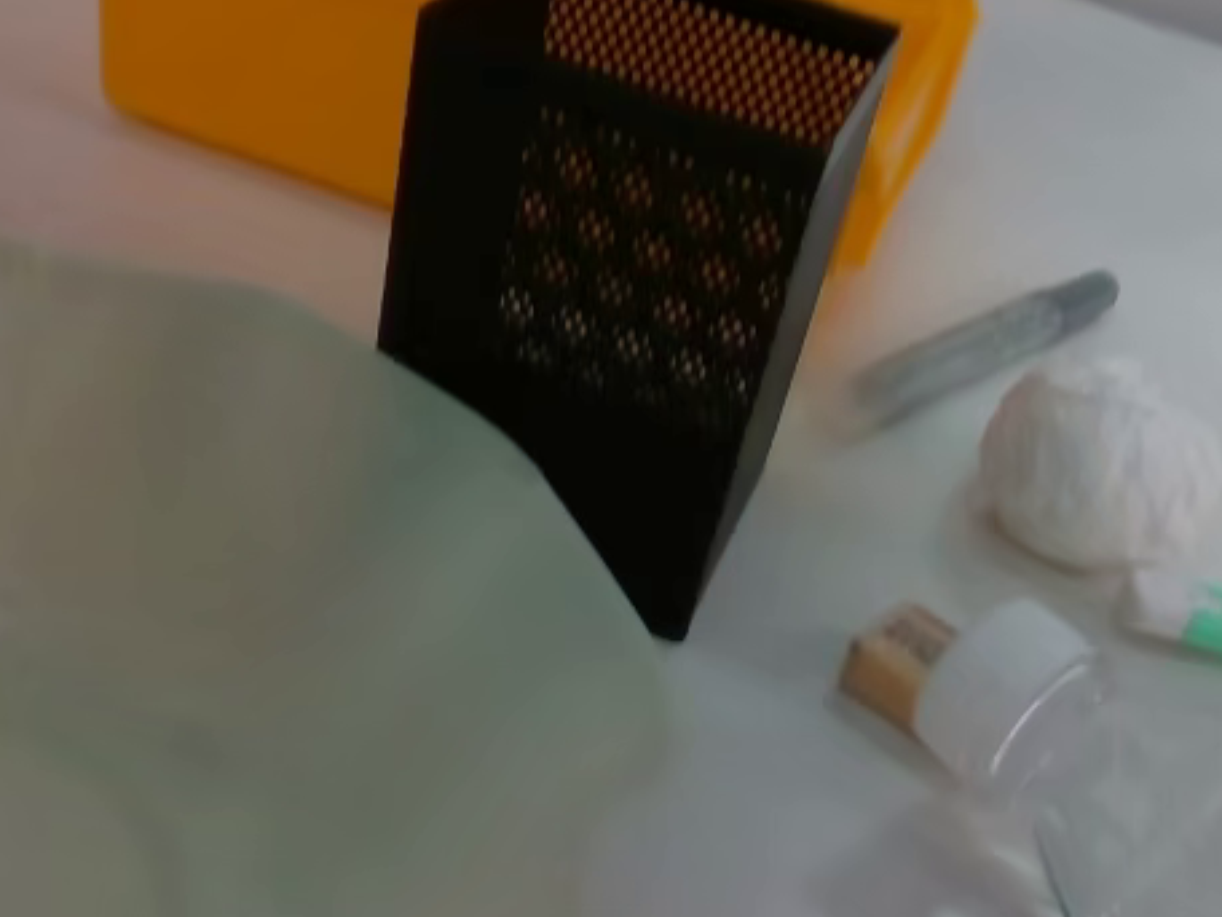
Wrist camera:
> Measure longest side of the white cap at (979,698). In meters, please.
0.031
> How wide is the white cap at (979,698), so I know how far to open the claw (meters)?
0.017
